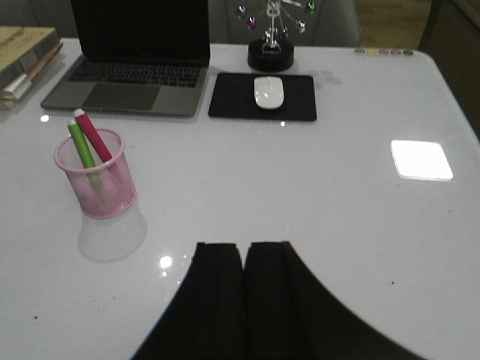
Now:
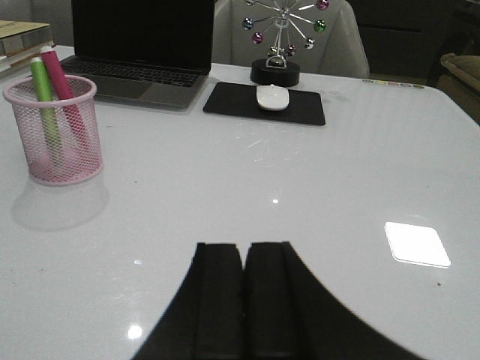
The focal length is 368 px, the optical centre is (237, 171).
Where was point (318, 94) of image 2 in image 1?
[311, 79]
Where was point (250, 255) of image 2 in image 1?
on the gripper
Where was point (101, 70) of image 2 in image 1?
[111, 73]
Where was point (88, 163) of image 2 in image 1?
[125, 194]
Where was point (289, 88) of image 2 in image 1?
[284, 75]
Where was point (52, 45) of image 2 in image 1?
[61, 44]
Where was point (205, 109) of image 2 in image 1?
[210, 114]
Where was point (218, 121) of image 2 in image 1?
[223, 127]
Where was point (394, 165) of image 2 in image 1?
[374, 162]
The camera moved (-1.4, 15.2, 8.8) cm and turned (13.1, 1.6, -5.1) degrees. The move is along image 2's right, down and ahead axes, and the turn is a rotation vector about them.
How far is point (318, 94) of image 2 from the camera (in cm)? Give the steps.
Same point in image 1: (311, 79)
Lens distortion: small
Corrected for the turn = (311, 79) rotated by (-13.1, -1.6, 5.1) degrees = (302, 171)
Disparity in y = 171 - 94 = 77 px
Pixels from centre = 171 - 171 = 0 px
Depth = (focal length × move down - pixels from centre × move ahead) / disparity = (368 × 15.2 - 0 × 8.8) / 77 = (5593.6 - 0) / 77 = 5593.6 / 77 = 72.6 cm
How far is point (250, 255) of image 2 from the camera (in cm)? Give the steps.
Same point in image 1: it moves with the camera, so can't triangulate
Depth ≈ 11.0 cm
